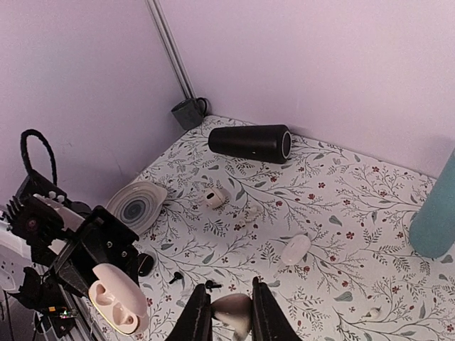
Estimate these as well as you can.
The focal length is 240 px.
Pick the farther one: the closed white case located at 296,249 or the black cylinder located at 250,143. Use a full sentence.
Between the closed white case located at 296,249 and the black cylinder located at 250,143, the object deeper in the scene is the black cylinder.
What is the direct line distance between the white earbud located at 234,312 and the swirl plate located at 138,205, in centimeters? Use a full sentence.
The direct distance between the white earbud located at 234,312 and the swirl plate located at 138,205 works out to 59.6 cm.
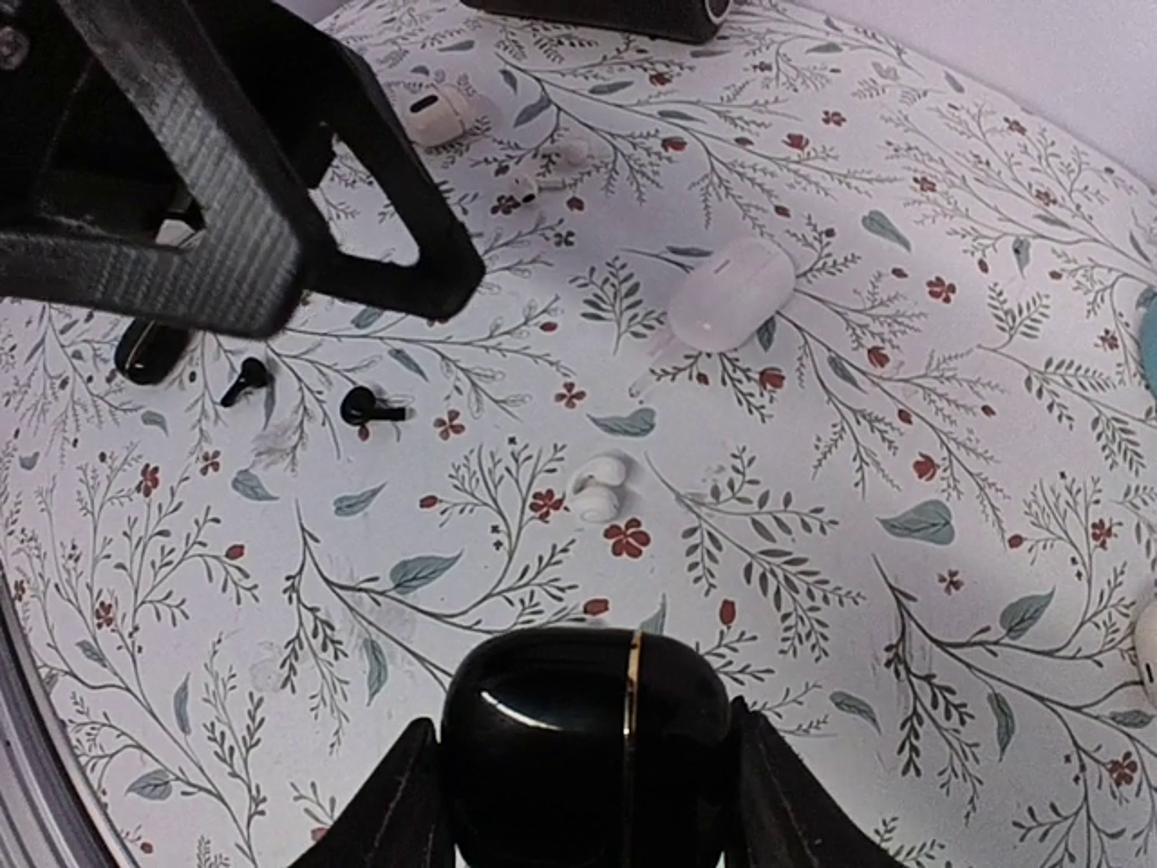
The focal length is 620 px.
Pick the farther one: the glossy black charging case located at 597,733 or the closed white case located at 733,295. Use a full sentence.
Between the glossy black charging case located at 597,733 and the closed white case located at 733,295, the object deeper in the scene is the closed white case.
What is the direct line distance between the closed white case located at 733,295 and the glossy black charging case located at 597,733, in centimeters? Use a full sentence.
The direct distance between the closed white case located at 733,295 and the glossy black charging case located at 597,733 works out to 21.3 cm.
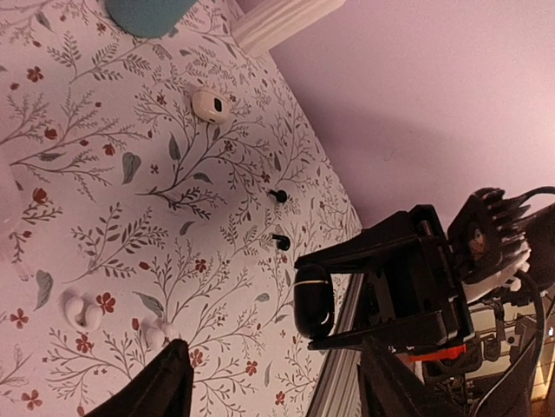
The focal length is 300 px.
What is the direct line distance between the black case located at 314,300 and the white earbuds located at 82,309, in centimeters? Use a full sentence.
The direct distance between the black case located at 314,300 and the white earbuds located at 82,309 works out to 15.9 cm.
